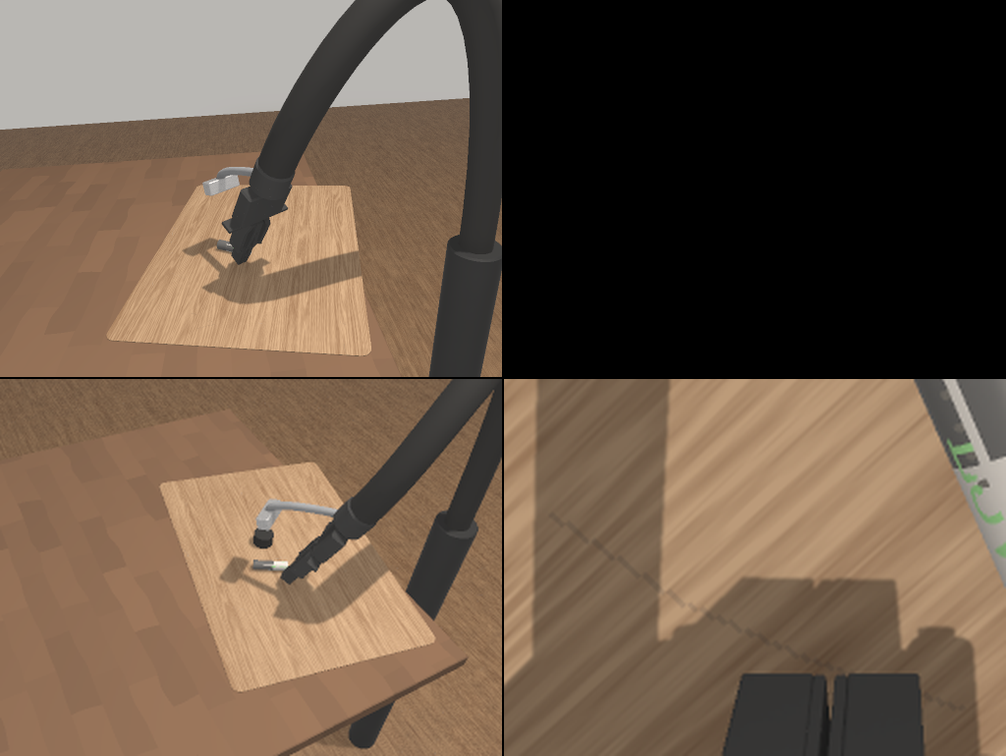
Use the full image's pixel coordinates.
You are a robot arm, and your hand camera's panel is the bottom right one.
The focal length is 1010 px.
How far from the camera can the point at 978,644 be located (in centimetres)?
12.5

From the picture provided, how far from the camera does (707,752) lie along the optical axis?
0.14 m

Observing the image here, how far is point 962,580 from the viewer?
0.12 metres

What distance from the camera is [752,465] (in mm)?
125

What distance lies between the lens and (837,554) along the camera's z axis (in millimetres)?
126

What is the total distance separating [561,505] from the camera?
0.13 m

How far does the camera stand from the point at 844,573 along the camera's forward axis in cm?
12.6
